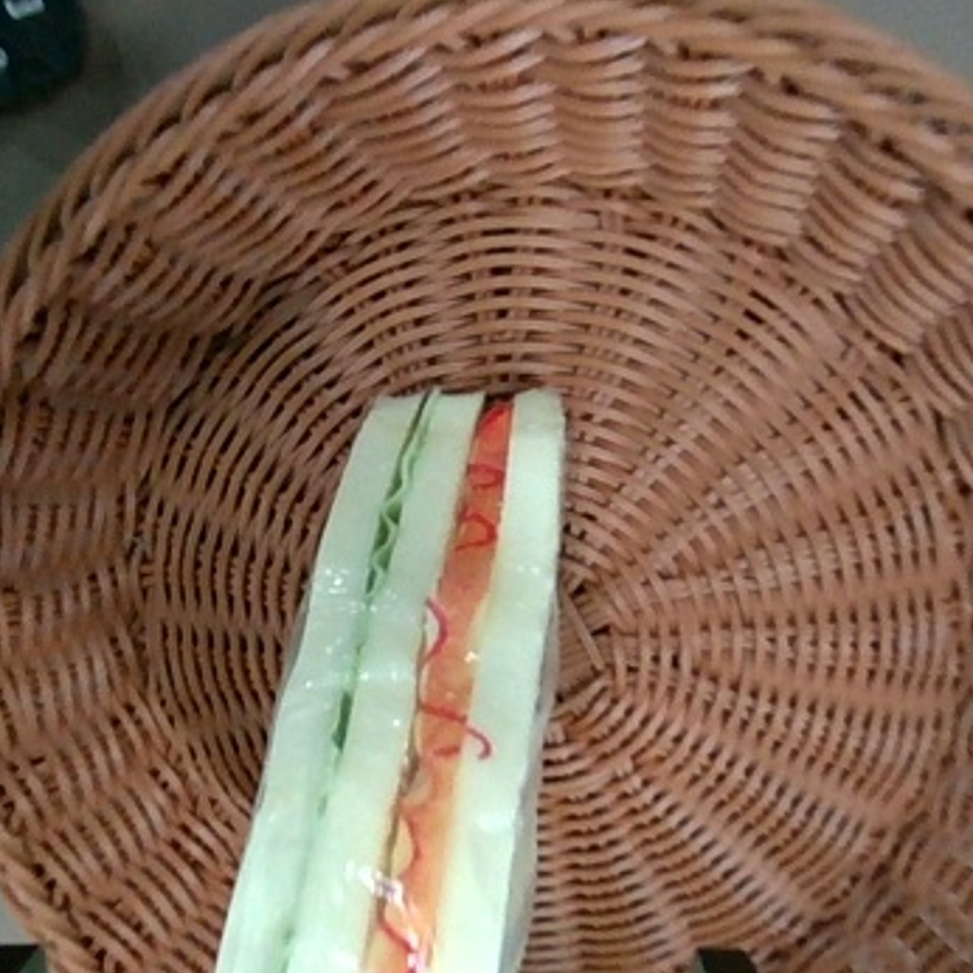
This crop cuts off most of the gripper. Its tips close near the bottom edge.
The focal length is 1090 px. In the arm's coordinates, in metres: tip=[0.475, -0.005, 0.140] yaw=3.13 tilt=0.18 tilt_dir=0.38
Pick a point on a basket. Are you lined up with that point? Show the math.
Basket: at (904, 490)
Spot straight below the gripper: (429, 849)
Offset right in the picture ≈ 0.099 m
Offset up in the picture ≈ 0.056 m
Picture right, in the arm's axes = (cos(yaw), sin(yaw)) = (cos(3.13), sin(3.13)) = (-1.000, 0.012)
Picture up, in the arm's axes = (-sin(yaw), cos(yaw)) = (-0.012, -1.000)
Move = offset right · picture right + offset up · picture up = 0.099 · (-1.000, 0.012) + 0.056 · (-0.012, -1.000) = (-0.100, -0.055) m
Goal = tip + move = (0.475, -0.005) + (-0.100, -0.055) = (0.375, -0.060) m
Distance to move = √((-0.100)² + (-0.055)²) = 0.114 m
Lined up (within 0.02 m)? 0.114 ≥ 0.02, so no
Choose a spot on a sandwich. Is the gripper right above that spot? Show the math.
Sandwich: at (400, 743)
Spot straight below the gripper: (429, 849)
Offset right in the picture ≈ -0.008 m
Offset up in the picture ≈ 0.016 m
Picture right, in the arm's axes = (cos(yaw), sin(yaw)) = (cos(3.13), sin(3.13)) = (-1.000, 0.012)
Picture up, in the arm's axes = (-sin(yaw), cos(yaw)) = (-0.012, -1.000)
Move = offset right · picture right + offset up · picture up = -0.008 · (-1.000, 0.012) + 0.016 · (-0.012, -1.000) = (0.008, -0.016) m
Goal = tip + move = (0.475, -0.005) + (0.008, -0.016) = (0.483, -0.021) m
Distance to move = √(0.008² + (-0.016)²) = 0.018 m
Lined up (within 0.02 m)? 0.018 < 0.02, so yes
